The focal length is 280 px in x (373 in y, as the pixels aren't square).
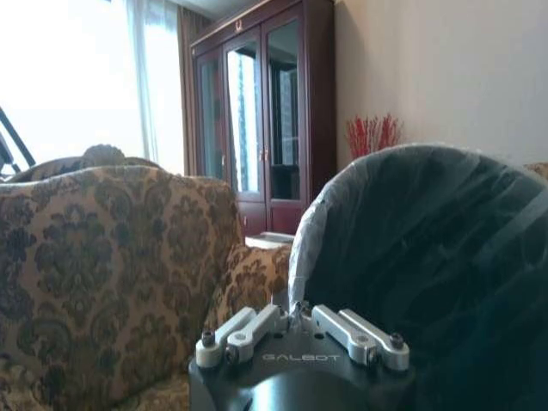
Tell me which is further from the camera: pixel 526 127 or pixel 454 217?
pixel 526 127

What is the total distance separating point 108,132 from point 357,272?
3.082 m

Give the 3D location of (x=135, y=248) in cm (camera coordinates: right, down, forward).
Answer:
(-46.9, 11.0, 94.8)

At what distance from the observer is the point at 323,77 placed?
2.276m

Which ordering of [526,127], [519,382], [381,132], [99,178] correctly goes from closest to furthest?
[519,382] → [99,178] → [526,127] → [381,132]

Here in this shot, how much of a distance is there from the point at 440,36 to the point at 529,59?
0.504m

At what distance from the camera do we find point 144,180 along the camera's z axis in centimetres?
103.6

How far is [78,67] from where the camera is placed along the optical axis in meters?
2.591

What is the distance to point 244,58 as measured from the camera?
262.0cm

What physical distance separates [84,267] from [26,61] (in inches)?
93.20

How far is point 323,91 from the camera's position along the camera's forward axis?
2.279 m

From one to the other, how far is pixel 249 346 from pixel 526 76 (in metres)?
2.193

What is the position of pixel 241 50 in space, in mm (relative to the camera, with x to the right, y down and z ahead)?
(-307, -1096, 2633)

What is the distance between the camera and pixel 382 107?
2186 millimetres

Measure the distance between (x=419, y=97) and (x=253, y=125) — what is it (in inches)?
54.16

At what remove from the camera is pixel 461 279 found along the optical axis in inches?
9.32

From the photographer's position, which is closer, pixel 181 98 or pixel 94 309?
pixel 94 309

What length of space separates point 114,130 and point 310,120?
1.963 meters

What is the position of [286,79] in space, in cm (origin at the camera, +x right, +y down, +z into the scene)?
(10.5, -77.4, 228.8)

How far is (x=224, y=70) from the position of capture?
2.808 meters

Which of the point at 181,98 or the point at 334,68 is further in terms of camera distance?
the point at 181,98

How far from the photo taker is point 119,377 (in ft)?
2.827

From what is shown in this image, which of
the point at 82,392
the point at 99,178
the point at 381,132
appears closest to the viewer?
the point at 82,392
